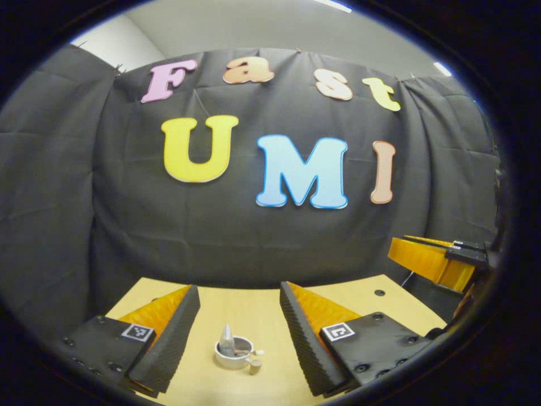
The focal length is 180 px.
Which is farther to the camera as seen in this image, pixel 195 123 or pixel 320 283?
pixel 320 283

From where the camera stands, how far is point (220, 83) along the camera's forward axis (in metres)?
0.53

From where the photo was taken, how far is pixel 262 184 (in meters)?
0.67

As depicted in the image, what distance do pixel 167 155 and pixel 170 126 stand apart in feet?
0.44

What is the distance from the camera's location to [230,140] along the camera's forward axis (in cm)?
60.7

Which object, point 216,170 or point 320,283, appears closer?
point 216,170

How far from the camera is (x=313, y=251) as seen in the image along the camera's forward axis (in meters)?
0.77

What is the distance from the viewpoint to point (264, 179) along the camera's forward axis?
0.66 metres

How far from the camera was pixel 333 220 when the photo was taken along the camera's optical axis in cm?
74.0

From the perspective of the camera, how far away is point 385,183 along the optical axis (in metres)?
0.68

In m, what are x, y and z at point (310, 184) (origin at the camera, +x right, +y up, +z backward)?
(0.158, 0.080, -0.679)

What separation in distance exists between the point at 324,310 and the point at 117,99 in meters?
1.11

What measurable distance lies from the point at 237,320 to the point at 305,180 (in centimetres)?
61.8

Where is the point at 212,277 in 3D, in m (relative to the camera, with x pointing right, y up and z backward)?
(-0.261, -0.397, -0.736)

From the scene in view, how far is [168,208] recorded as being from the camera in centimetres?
65.2

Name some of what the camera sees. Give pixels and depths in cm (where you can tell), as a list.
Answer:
- toothbrush (254, 352)
- toothpaste tube (226, 341)
- wooden table (269, 316): 50.8 cm

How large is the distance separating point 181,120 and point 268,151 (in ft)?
1.20

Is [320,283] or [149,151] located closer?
[149,151]
